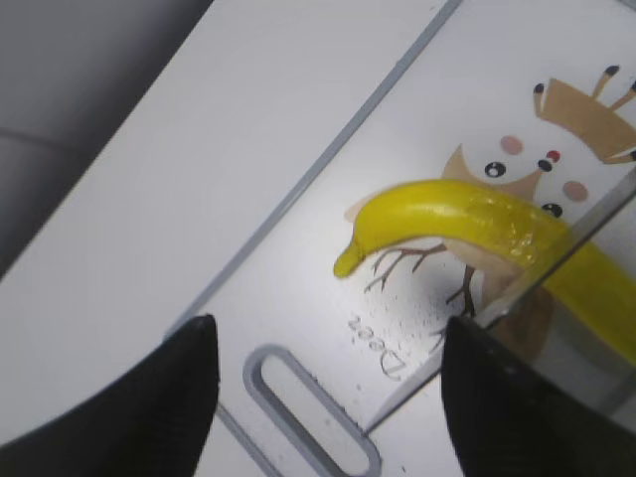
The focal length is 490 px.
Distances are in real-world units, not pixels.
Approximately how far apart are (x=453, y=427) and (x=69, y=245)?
0.356 m

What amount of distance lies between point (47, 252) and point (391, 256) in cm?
27.5

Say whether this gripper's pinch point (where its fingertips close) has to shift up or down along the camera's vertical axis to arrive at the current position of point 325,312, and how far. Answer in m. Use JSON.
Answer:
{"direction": "down", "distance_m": 0.025}

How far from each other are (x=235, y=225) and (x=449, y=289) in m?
0.152

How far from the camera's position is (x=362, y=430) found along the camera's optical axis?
0.998 feet

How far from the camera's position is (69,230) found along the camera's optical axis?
0.386 m

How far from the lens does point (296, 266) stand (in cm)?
32.3

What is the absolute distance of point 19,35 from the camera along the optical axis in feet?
1.064

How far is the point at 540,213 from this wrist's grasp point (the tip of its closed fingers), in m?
0.178

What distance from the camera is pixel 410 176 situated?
12.00 inches

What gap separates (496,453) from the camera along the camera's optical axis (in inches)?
3.50

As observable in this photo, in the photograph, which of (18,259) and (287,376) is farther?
(18,259)

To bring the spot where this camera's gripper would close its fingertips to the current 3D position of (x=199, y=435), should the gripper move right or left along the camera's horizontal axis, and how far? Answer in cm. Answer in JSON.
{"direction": "left", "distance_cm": 2.8}

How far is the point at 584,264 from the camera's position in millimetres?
245

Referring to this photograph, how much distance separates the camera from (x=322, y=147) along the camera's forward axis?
327 millimetres

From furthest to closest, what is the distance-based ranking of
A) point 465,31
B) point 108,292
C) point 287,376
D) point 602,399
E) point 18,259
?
point 18,259 > point 108,292 > point 287,376 > point 465,31 > point 602,399

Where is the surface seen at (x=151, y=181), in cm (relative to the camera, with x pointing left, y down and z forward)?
(12.6, -3.2, 36.6)

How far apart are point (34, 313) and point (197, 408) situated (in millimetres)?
352

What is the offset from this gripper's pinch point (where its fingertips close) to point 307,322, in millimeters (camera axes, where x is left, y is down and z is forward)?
(11, 32, 198)

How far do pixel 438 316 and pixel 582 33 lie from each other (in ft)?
0.601

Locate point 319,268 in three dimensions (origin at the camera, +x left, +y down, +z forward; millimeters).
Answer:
(1, 30, 318)

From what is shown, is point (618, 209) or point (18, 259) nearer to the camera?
point (618, 209)

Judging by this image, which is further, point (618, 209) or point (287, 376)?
point (287, 376)

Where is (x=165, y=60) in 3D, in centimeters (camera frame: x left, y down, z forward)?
(13.4, -14.1, 42.4)

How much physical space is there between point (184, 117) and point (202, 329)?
0.285 metres

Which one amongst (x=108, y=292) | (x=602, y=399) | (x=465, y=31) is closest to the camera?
(x=602, y=399)

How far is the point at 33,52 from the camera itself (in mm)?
339
